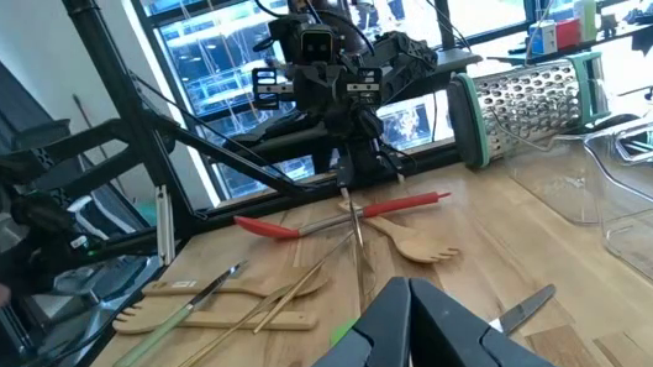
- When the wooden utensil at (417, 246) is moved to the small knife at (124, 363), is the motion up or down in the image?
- Down
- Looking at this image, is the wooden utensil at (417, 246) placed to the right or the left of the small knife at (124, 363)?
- Right
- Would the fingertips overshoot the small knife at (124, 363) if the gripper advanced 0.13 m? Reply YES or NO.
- NO
